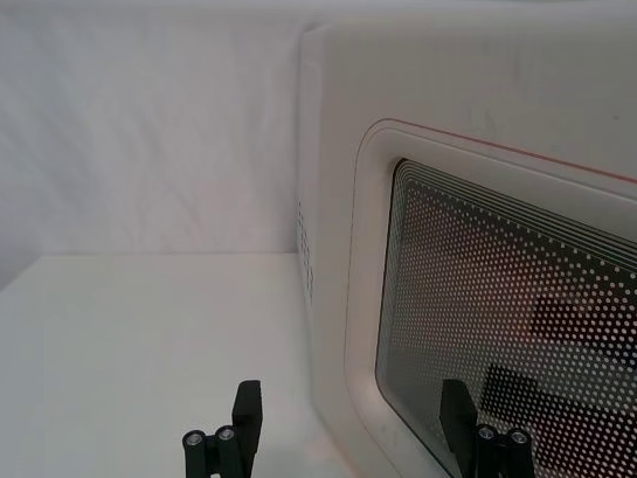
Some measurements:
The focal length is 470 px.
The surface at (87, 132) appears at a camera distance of 503 mm.
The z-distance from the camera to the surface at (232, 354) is 402 mm.
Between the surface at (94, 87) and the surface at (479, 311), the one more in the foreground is the surface at (479, 311).
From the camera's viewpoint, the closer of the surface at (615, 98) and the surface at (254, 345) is the surface at (615, 98).
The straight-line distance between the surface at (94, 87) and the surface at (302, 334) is 335 mm.
